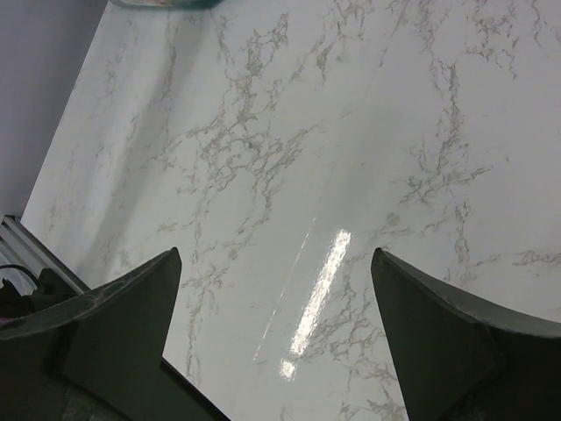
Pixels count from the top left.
Q: Please tell me the depth of the surface at (435,139) as seen from the camera. (in millimeters)
A: 334
Q: Say the depth of the surface at (460,351). (in millimeters)
A: 78
Q: how far away is the surface at (431,135) from the camera in this shot
(in millimeters)
A: 336
Q: Need depth of the surface at (494,26) from the camera. (in millimeters)
A: 325
Q: Report the depth difference of the surface at (16,25) with respect to the surface at (455,186). (in millimeters)
A: 297
Q: Report the depth value at the surface at (353,281). (in millimeters)
A: 349
